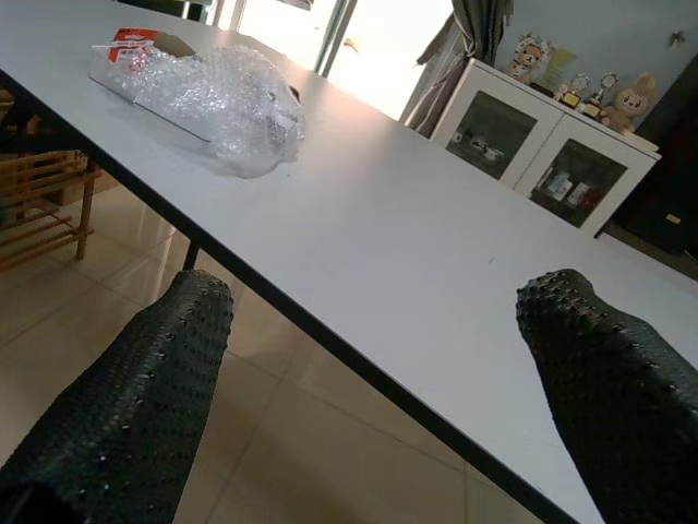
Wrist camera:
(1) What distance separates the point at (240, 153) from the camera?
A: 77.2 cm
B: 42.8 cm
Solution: B
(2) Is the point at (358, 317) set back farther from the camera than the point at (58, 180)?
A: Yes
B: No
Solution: B
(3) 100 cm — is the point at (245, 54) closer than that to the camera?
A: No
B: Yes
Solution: B
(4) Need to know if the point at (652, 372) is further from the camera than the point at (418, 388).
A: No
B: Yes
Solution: A
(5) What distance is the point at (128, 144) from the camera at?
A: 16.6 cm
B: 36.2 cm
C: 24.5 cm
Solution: B
